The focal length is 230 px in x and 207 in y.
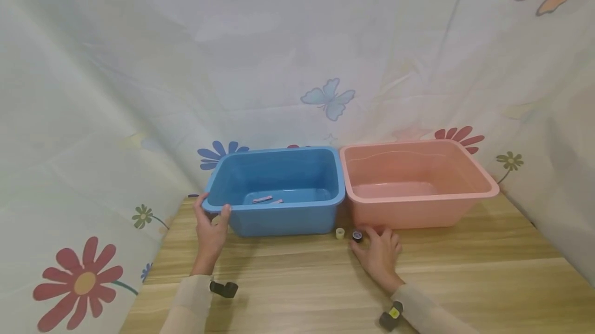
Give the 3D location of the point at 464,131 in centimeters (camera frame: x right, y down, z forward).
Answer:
(43.4, -10.8, 61.2)

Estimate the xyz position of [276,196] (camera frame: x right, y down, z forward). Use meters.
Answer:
(-0.087, 0.103, 0.756)

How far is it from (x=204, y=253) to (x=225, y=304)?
0.151 meters

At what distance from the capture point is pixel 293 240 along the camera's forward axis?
2.053 ft

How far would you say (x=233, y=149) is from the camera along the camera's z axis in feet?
2.152

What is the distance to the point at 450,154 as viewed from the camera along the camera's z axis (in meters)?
0.622

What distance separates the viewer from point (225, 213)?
483mm

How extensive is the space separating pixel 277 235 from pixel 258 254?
73 millimetres

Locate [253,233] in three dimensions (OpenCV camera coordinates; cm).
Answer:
(-13.3, 19.6, 61.7)

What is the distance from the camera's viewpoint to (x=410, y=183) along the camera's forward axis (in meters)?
0.712

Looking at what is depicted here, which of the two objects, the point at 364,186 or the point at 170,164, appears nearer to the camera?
the point at 170,164

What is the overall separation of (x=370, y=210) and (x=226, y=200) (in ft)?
1.265

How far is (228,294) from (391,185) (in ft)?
1.836

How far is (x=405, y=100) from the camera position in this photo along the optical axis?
54.7 cm

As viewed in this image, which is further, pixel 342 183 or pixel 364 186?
pixel 364 186

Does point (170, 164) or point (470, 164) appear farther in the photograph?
point (170, 164)

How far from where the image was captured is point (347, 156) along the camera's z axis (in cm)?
67.8

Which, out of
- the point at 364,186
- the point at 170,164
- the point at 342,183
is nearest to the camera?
the point at 342,183

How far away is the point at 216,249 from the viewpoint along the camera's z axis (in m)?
0.479

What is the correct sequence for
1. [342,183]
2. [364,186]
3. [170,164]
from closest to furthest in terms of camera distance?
[342,183], [170,164], [364,186]

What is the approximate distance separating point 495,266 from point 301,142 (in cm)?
55.3

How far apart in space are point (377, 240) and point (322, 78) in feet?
1.384

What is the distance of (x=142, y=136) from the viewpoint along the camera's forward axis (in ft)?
1.863
